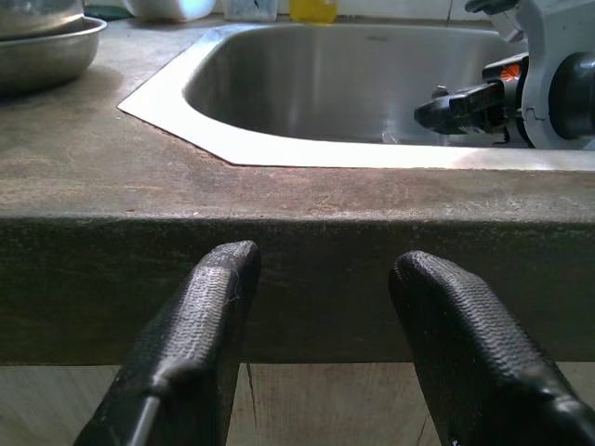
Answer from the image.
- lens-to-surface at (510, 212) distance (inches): 5.0
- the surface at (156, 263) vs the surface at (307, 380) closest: surface at (156, 263)
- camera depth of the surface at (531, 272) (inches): 5.4
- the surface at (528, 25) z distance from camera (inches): 8.3
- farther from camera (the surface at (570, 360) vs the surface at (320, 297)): surface at (570, 360)
